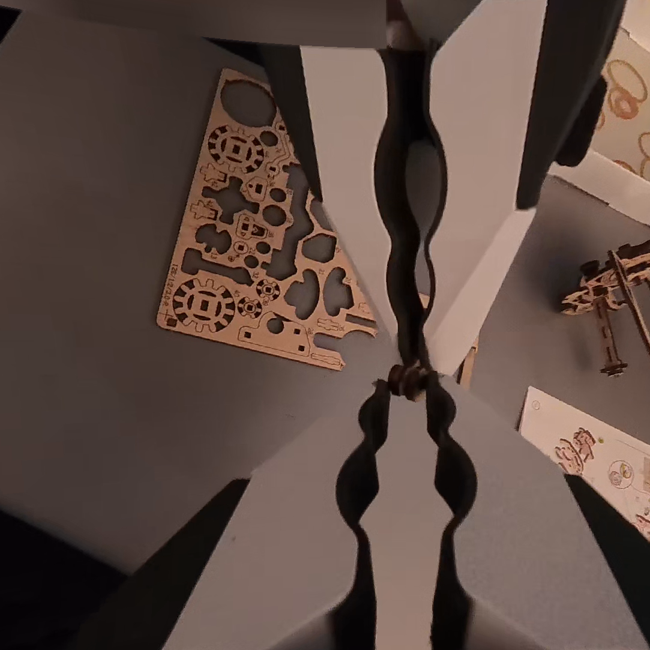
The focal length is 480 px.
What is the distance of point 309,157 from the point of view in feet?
0.495

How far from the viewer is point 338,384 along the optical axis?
28.1 cm

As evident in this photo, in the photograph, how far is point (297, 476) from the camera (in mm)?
94

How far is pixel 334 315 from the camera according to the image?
0.295 meters

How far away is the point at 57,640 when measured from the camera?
0.645 feet

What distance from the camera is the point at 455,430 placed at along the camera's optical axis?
10.1cm

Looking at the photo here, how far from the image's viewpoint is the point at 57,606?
20.1 centimetres

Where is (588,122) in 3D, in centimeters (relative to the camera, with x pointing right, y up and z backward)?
(7.5, 5.5, -13.9)

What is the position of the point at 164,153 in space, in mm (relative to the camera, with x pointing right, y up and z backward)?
(-81, 87, -310)

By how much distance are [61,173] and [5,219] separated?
0.036 m

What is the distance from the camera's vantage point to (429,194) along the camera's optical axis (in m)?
0.177

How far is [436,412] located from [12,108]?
0.922ft

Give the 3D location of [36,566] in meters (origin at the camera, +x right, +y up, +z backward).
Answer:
(-0.116, -0.102, -0.208)

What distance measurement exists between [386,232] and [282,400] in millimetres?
151

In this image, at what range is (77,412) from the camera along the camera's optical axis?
250mm
